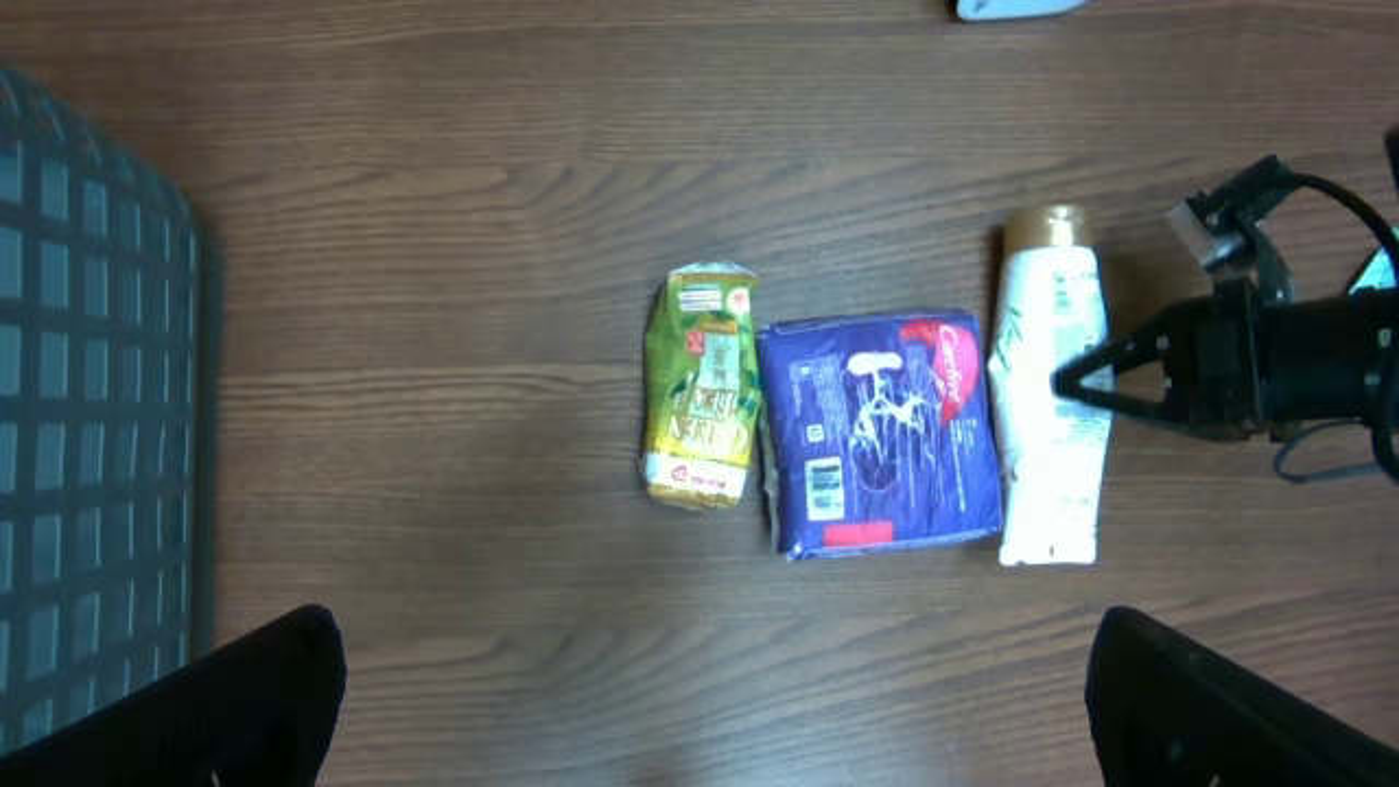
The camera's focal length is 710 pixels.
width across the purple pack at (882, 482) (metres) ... 0.120
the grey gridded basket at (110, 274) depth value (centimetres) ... 32.8
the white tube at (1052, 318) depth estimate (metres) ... 0.408
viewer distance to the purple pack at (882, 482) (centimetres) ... 37.7
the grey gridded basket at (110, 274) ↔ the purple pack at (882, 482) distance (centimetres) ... 38.9
